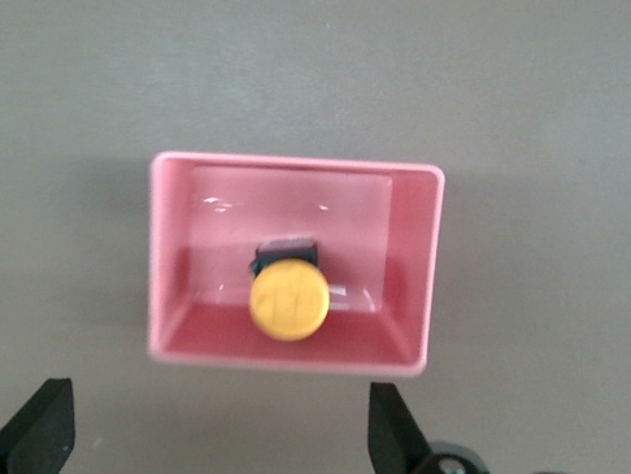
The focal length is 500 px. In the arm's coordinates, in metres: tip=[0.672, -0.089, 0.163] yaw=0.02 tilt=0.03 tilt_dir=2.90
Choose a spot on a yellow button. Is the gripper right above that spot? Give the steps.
Yellow button: at (288, 300)
Spot straight below the gripper: (247, 277)
Error right in the image ≈ 0.023 m
Error up in the image ≈ 0.008 m (measured in the arm's xy plane; from this camera angle, the point appears below the landing spot)
Image right, in the arm's axes = (cos(yaw), sin(yaw)) = (cos(0.02), sin(0.02)) = (1.000, 0.020)
Image up, in the arm's axes = (-sin(yaw), cos(yaw)) = (-0.020, 1.000)
Move = error right · image right + error up · image up = 0.023 · (1.000, 0.020) + 0.008 · (-0.020, 1.000) = (0.023, 0.008) m
Goal = tip + move = (0.672, -0.089) + (0.023, 0.008) = (0.695, -0.081) m
Length of the move = √(0.023² + 0.008²) = 0.024 m
Lined up (within 0.02 m)? 0.024 ≥ 0.02, so no
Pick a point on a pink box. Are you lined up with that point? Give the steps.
Pink box: at (366, 230)
Spot straight below the gripper: (247, 277)
Error right in the image ≈ 0.077 m
Error up in the image ≈ 0.029 m
Image right, in the arm's axes = (cos(yaw), sin(yaw)) = (cos(0.02), sin(0.02)) = (1.000, 0.020)
Image up, in the arm's axes = (-sin(yaw), cos(yaw)) = (-0.020, 1.000)
Move = error right · image right + error up · image up = 0.077 · (1.000, 0.020) + 0.029 · (-0.020, 1.000) = (0.076, 0.031) m
Goal = tip + move = (0.672, -0.089) + (0.076, 0.031) = (0.748, -0.058) m
Length of the move = √(0.076² + 0.031²) = 0.082 m
Lined up (within 0.02 m)? 0.082 ≥ 0.02, so no
